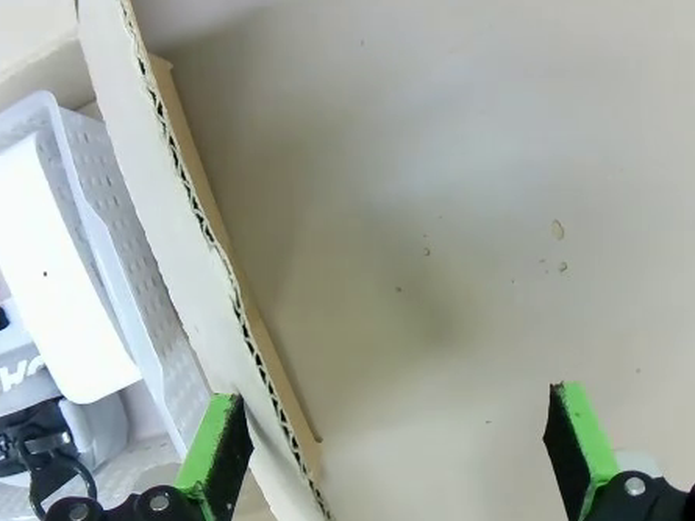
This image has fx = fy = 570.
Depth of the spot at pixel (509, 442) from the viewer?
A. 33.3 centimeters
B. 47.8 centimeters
A

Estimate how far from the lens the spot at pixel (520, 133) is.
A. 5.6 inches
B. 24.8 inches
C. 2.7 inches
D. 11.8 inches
D

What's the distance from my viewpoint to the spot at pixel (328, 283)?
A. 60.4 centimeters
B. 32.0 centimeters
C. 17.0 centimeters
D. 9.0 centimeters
B

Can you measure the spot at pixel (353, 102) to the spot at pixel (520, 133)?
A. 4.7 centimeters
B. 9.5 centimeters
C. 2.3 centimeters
B

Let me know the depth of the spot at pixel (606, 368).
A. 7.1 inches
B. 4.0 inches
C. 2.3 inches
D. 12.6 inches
D

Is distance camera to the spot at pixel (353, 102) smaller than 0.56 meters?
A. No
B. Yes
B

